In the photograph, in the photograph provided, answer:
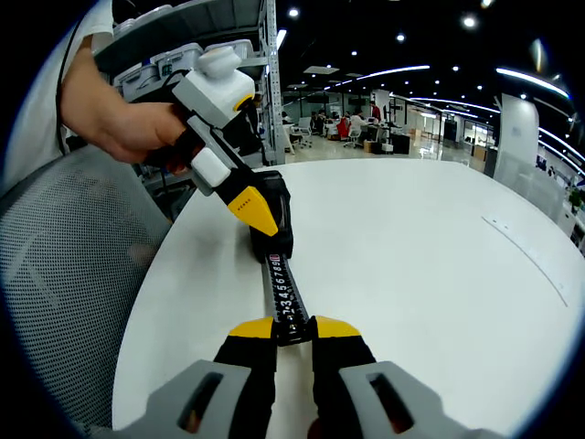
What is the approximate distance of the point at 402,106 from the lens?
4558mm

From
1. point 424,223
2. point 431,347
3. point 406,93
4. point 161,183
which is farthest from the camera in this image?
point 406,93

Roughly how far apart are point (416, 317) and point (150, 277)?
0.948ft

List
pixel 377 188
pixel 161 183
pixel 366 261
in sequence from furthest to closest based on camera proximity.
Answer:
pixel 161 183, pixel 377 188, pixel 366 261

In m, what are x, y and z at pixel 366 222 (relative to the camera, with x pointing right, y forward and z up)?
(0.099, 0.262, 0.005)

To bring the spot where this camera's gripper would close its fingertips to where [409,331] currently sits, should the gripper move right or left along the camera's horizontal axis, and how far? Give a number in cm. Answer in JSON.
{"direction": "right", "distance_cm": 8.7}

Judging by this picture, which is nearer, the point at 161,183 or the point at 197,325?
the point at 197,325

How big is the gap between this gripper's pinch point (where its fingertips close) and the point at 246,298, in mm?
64

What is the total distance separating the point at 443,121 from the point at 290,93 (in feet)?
16.506

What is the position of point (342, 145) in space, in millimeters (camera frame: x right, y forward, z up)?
(1123, 4374, 1975)

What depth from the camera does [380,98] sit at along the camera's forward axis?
15.161 feet

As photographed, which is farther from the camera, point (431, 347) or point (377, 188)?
point (377, 188)

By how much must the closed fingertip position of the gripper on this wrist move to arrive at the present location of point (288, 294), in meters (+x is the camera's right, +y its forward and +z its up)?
(-0.010, 0.013, 0.010)

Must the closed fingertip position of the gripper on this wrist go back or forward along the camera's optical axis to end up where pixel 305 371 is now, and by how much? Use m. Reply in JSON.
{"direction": "back", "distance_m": 0.020}

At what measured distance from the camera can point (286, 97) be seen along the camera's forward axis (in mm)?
5045

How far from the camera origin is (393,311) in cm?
13.9

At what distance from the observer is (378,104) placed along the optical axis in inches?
185.07

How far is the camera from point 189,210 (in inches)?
13.29

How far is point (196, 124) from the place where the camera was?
0.448 feet

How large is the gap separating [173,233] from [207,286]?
0.151 m

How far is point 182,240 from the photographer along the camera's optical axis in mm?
249

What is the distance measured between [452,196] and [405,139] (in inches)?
166.42

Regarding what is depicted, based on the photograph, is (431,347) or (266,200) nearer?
(431,347)

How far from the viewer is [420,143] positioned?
4.278 m

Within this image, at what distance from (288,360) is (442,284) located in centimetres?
16.5

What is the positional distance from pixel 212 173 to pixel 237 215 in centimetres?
4.4

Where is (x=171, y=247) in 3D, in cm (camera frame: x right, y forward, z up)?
(-18.0, 23.6, -3.0)
